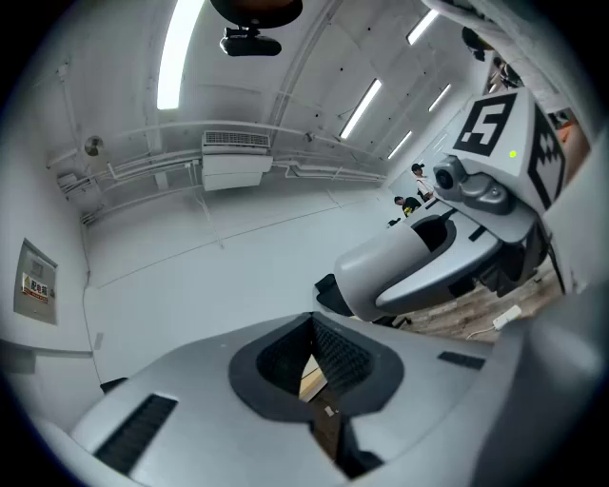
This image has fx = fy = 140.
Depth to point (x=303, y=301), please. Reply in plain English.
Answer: Point (x=303, y=301) appears at a camera distance of 167 cm.
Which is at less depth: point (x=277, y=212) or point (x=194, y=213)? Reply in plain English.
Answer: For point (x=277, y=212) versus point (x=194, y=213), closer to the camera is point (x=194, y=213).
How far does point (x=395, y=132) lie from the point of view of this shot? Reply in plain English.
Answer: Relative to the camera, point (x=395, y=132) sits at a depth of 344 cm.
